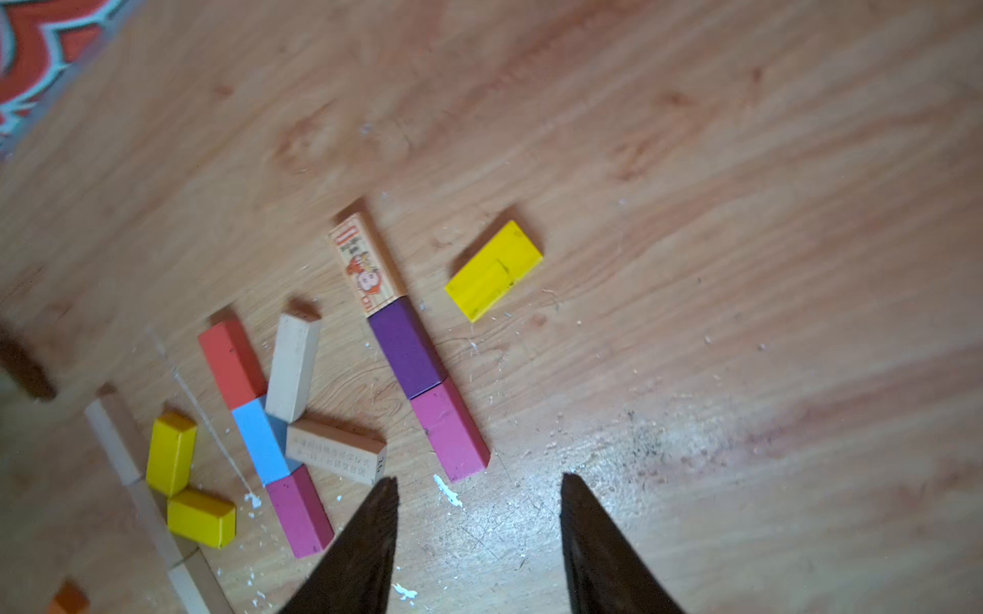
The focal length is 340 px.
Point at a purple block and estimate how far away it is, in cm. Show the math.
Position in the image: (397, 327)
Endpoints: (386, 306), (428, 389)
Apparent span = √((428 − 386)² + (389 − 306)²) = 93 px
Physical span ≈ 6.0 cm
Distance = focal length × physical span / apparent span = 340 × 6.0 / 93 = 21.9 cm
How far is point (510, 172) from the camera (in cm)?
22.0
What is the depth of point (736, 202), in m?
0.194
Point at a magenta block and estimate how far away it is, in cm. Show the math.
Position in the image: (442, 412)
Endpoints: (430, 389), (473, 473)
Apparent span = √((473 − 430)² + (473 − 389)²) = 94 px
Physical span ≈ 6.0 cm
Distance = focal length × physical span / apparent span = 340 × 6.0 / 94 = 21.7 cm
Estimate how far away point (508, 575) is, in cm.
25.0
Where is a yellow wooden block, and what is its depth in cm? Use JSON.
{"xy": [172, 438], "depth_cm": 29.1}
